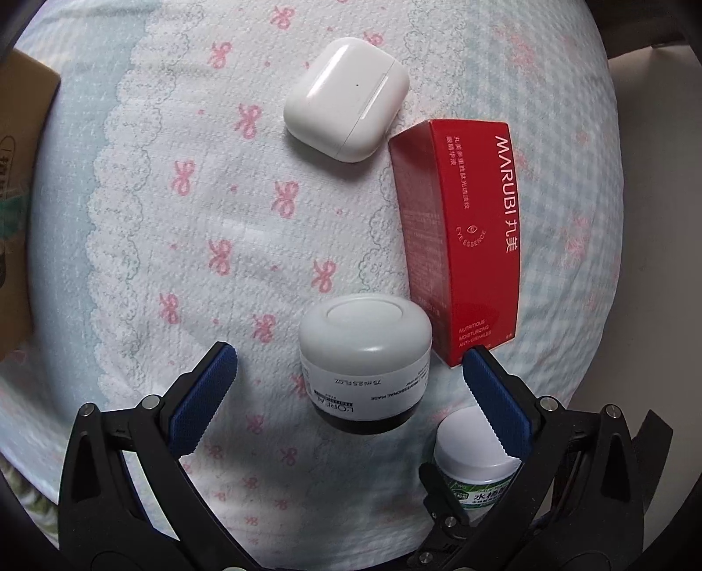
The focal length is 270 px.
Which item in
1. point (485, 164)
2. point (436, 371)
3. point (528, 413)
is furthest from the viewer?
point (436, 371)

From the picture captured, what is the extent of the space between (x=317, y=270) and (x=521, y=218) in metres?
0.128

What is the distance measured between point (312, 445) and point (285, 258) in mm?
116

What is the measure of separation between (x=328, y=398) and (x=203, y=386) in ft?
0.153

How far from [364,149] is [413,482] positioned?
24.3 centimetres

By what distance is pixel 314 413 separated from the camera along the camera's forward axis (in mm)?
135

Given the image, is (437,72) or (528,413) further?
(437,72)

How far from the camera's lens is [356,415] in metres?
0.090

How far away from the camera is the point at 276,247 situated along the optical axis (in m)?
0.113

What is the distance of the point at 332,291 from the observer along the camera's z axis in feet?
0.409

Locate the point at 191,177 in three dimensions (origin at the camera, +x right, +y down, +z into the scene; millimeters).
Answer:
(-68, -39, 96)

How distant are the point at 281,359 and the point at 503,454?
0.477ft

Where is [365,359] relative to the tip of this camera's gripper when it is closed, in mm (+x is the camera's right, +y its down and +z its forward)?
(5, -5, -45)

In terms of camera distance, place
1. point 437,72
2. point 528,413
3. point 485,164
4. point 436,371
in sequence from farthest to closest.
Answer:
point 436,371, point 437,72, point 485,164, point 528,413

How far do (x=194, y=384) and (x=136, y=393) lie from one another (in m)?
0.077

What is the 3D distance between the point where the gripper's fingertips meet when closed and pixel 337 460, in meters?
0.095

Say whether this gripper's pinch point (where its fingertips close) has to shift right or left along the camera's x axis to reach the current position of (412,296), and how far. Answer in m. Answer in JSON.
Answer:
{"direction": "right", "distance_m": 0.031}

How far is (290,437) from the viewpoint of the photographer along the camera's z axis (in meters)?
0.135

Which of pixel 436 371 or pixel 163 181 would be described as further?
pixel 436 371

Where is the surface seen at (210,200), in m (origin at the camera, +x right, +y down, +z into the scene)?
(-0.060, -0.029, 0.101)

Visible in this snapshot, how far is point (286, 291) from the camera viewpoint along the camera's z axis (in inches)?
4.67

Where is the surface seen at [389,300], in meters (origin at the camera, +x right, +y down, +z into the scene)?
(0.016, 0.013, 0.114)

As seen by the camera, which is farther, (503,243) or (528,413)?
(503,243)

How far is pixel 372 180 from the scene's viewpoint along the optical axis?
11.8cm

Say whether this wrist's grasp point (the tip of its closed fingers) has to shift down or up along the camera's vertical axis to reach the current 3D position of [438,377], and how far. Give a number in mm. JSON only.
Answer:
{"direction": "down", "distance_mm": 32}

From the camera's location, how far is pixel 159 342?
105 millimetres

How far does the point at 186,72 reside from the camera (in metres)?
0.081
